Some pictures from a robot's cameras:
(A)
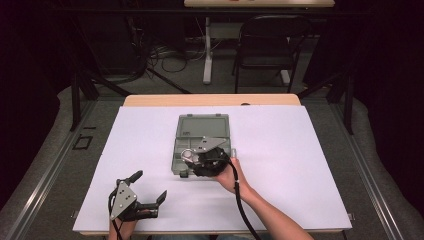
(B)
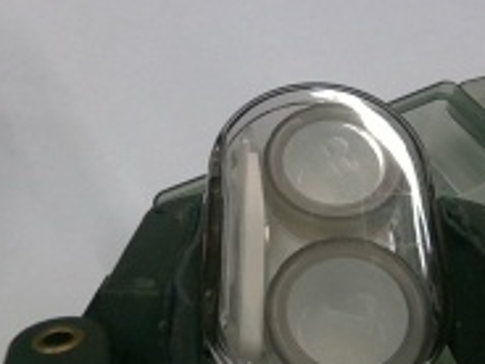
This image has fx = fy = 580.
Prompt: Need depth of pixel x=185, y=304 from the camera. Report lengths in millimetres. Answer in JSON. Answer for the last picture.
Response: {"value_mm": 77}

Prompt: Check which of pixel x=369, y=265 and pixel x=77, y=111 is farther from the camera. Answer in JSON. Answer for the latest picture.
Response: {"value": "pixel x=77, y=111"}

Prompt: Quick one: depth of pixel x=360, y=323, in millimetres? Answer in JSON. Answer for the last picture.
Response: {"value_mm": 76}

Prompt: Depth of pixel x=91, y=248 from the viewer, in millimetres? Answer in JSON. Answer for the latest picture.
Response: {"value_mm": 222}

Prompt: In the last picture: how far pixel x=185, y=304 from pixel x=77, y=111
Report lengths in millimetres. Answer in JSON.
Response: {"value_mm": 209}

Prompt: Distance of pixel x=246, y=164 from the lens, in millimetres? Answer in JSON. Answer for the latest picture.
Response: {"value_mm": 87}

